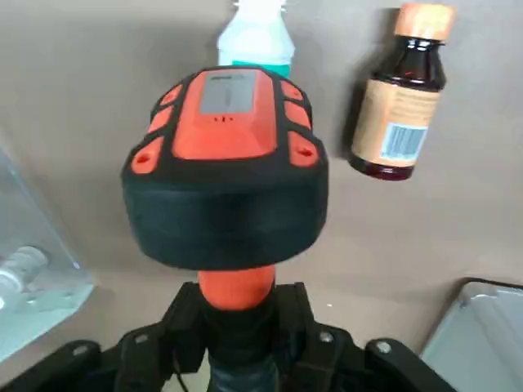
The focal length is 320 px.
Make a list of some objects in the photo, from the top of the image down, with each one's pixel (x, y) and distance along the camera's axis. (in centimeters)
1. white plastic bottle: [257, 34], 17.1 cm
2. brown glass bottle: [413, 64], 17.6 cm
3. white plastic bottle: [22, 266], 30.0 cm
4. clear plastic container: [42, 283], 33.2 cm
5. clear plastic container: [476, 345], 25.8 cm

